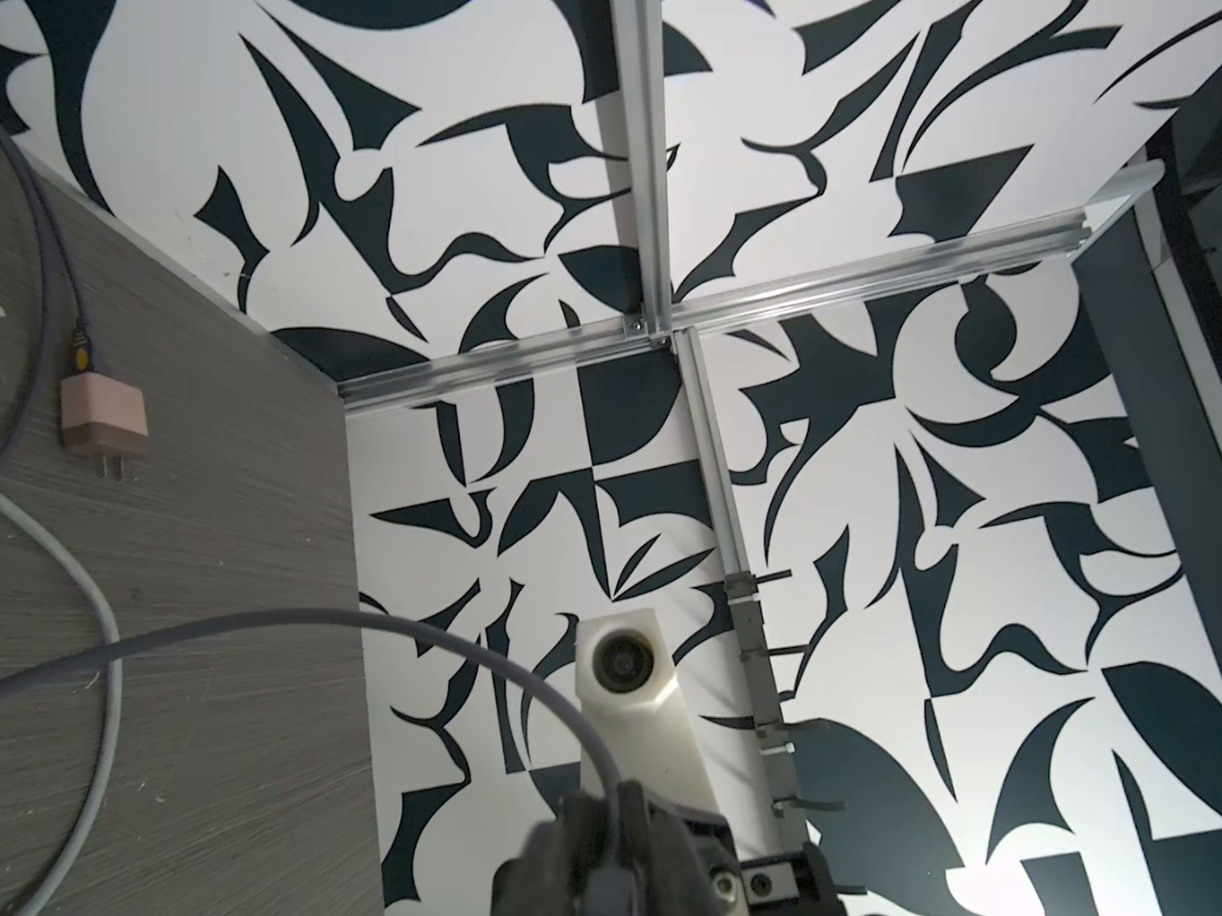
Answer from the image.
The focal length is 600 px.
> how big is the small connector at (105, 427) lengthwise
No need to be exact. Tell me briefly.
I make the small connector at (105, 427) about 63 millimetres.
